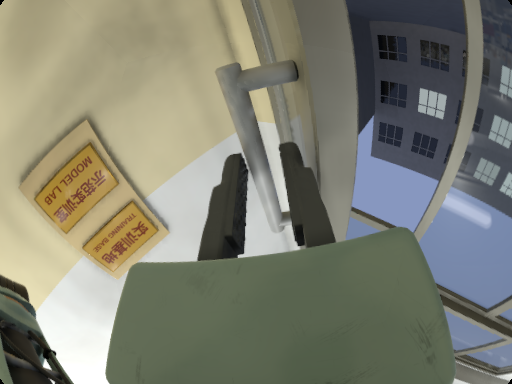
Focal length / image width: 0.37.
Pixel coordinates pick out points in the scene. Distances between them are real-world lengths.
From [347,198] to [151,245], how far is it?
0.580m

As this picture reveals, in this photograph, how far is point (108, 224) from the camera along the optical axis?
39.1 centimetres

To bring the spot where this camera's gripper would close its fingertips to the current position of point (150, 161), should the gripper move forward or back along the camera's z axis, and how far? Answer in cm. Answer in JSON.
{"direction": "forward", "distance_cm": 32.1}

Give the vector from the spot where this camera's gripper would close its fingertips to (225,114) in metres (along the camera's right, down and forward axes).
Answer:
(-0.100, -0.210, 0.430)

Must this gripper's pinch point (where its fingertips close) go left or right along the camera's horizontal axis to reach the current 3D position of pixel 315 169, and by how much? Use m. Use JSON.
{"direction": "right", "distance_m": 0.026}

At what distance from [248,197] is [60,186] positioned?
2.140 feet

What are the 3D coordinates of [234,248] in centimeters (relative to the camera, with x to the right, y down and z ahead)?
(-0.9, 2.4, 7.7)

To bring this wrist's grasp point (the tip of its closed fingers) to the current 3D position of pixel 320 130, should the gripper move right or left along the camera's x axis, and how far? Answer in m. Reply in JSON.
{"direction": "right", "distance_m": 0.023}

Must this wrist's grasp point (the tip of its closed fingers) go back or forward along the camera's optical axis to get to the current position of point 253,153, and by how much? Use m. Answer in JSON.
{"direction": "back", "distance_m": 0.033}

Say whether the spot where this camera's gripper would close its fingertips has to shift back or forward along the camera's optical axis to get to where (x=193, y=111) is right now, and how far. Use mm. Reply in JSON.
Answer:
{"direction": "forward", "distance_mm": 354}

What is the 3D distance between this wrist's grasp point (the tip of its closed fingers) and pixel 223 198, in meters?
0.061

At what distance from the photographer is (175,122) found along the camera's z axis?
46.2 cm

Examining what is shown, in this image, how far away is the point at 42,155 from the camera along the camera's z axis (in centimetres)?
23.1

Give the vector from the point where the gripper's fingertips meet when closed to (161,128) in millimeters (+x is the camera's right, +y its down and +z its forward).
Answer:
(-252, -134, 310)

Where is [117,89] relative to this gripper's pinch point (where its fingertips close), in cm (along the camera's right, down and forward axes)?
(-32.9, -20.7, 18.9)

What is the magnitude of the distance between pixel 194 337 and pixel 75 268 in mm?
639

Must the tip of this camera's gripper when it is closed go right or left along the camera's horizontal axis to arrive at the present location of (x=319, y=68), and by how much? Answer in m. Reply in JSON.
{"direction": "right", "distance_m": 0.019}

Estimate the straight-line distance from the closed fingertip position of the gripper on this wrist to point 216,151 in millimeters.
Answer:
487

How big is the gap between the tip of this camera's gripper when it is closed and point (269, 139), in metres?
0.555

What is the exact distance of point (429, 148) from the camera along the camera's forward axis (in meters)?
9.584
